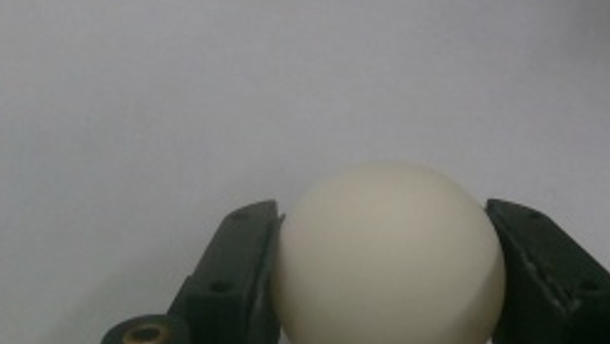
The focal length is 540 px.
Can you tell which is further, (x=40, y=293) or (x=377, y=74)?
(x=377, y=74)

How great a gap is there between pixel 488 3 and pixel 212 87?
12.2 cm

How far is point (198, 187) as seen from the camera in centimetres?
14.3

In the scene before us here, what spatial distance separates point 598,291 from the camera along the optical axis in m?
0.059

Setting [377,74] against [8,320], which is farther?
[377,74]

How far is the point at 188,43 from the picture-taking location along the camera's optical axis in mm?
175

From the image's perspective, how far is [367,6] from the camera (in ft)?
0.664

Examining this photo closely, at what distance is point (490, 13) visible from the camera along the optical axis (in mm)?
214

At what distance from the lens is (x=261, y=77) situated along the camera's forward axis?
171 millimetres

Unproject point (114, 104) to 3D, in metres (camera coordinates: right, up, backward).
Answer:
(-0.054, 0.019, -0.155)

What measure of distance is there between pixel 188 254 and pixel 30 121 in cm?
5.8

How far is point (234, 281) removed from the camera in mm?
68

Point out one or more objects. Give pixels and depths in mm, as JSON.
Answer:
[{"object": "cream-white ball", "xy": [387, 278], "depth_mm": 67}]

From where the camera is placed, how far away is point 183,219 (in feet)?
0.447

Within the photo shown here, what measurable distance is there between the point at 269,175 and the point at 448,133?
0.061 meters

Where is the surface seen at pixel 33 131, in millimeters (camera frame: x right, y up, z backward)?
(-72, 10, -145)

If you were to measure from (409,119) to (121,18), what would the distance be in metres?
0.097

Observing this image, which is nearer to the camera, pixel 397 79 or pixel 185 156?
pixel 185 156
